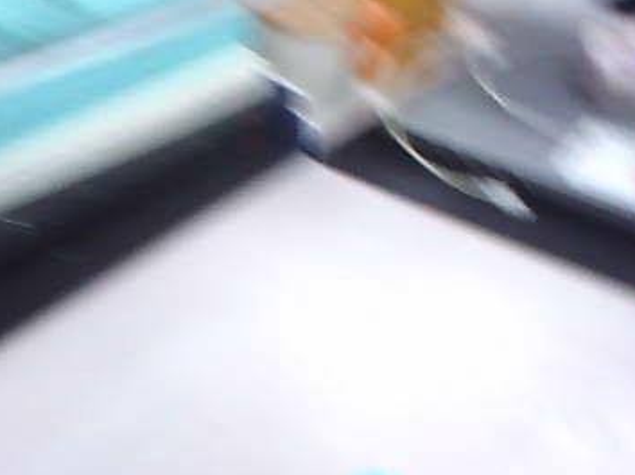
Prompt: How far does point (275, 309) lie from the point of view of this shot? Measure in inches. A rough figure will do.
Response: 16

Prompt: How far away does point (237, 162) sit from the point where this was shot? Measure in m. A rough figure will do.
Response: 0.50

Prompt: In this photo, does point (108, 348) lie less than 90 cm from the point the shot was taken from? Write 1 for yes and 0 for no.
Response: 1

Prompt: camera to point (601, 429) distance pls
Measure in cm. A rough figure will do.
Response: 36

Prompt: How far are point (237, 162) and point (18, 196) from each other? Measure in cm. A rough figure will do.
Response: 15

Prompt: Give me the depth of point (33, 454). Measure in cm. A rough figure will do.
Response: 32

